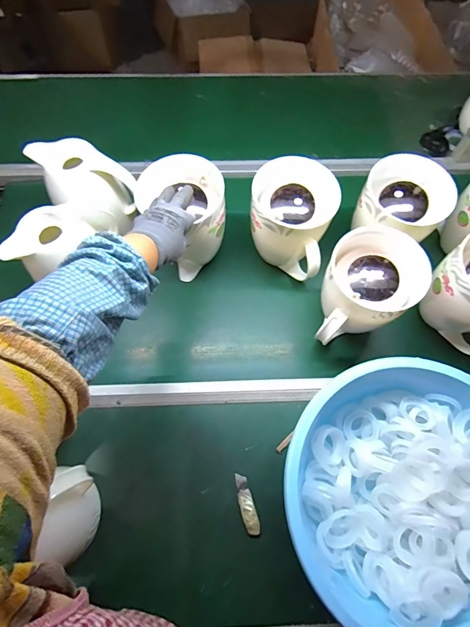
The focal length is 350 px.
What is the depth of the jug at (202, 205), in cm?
67.7
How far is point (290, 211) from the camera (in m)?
0.611
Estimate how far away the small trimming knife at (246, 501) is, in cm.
57.7
